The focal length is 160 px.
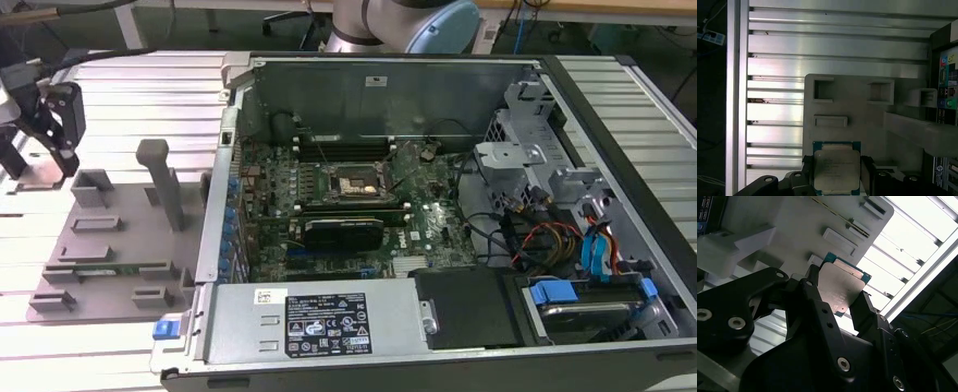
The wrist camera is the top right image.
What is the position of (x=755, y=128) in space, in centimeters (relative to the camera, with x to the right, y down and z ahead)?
(-12.7, 5.1, 28.5)

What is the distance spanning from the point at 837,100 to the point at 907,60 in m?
0.145

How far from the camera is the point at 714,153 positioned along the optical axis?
1082mm

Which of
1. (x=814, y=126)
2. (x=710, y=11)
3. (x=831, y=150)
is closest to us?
(x=831, y=150)

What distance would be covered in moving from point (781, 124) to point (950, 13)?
1.182 feet

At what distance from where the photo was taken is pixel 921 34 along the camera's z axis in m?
0.286

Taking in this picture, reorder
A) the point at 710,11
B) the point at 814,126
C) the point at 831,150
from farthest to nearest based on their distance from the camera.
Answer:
the point at 710,11 → the point at 814,126 → the point at 831,150

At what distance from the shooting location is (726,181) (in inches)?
11.15

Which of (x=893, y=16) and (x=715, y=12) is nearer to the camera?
(x=893, y=16)

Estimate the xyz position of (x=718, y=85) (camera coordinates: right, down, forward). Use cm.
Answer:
(-72.0, -9.5, 105.0)

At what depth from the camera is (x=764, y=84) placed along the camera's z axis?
0.926 ft

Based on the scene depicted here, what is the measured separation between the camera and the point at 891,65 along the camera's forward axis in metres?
0.286

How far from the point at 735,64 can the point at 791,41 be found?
0.346 ft

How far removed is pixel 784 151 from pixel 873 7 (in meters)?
0.299

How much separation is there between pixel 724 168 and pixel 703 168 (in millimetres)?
136

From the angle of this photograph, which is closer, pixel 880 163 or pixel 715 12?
pixel 880 163

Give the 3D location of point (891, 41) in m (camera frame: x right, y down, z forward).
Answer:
(0.114, -0.104, 0.285)

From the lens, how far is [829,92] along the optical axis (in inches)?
10.96

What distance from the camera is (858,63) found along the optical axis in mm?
284

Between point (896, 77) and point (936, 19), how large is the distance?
128mm

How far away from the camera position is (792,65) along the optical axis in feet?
0.924

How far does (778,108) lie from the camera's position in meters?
0.284

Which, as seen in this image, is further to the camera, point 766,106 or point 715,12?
point 715,12
